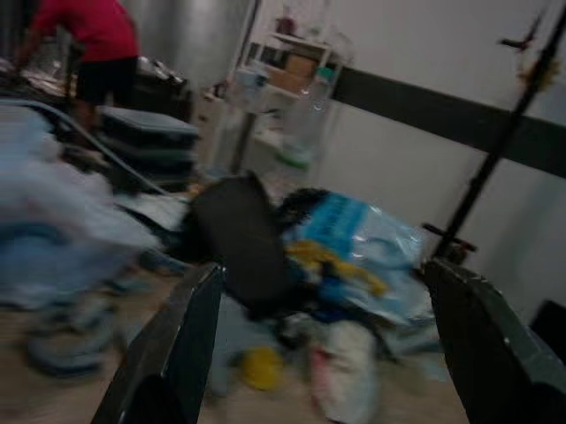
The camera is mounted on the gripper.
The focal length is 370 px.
> Estimate the small yellow cap near x=243, y=367's real width, not how big it looks in the image. [cm]
3.4 cm wide.
> what is distance of the small yellow cap near x=243, y=367 to the camera
[cm]
Maybe 29.3 cm.
